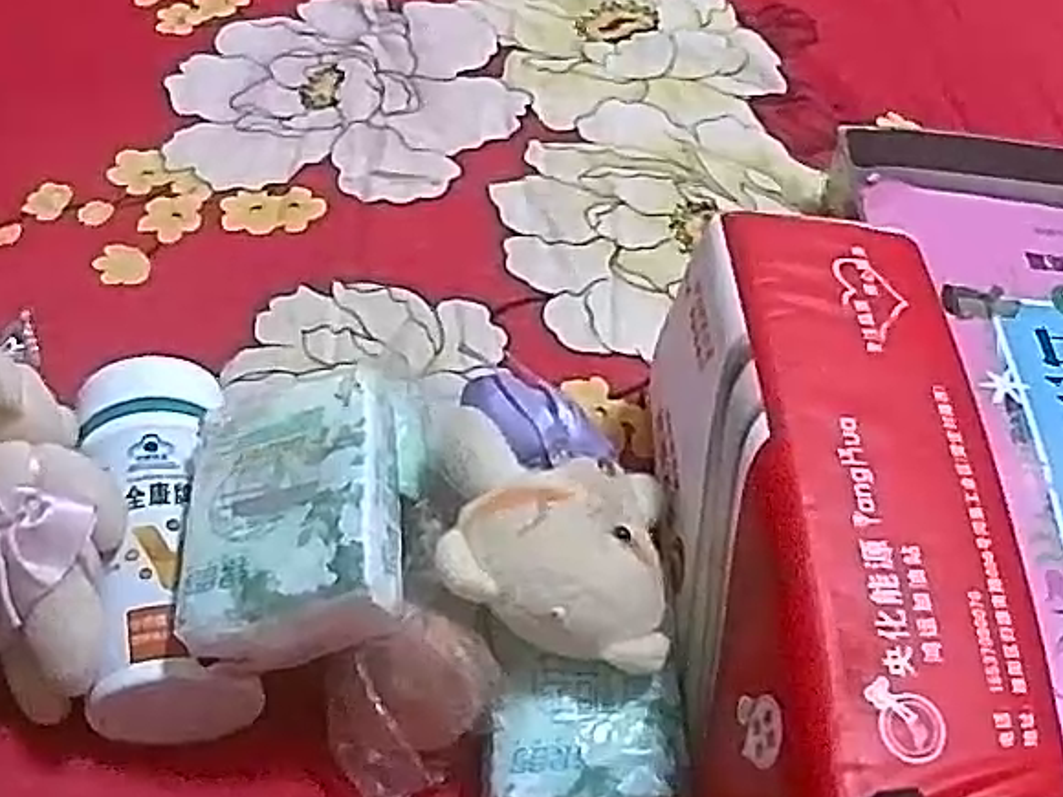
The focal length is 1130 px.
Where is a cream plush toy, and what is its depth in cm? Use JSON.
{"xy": [550, 552], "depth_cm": 26.8}
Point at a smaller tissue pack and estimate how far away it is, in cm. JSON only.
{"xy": [295, 493], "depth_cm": 27.8}
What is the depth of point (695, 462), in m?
0.294
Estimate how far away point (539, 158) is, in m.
0.446
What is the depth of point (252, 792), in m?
0.292
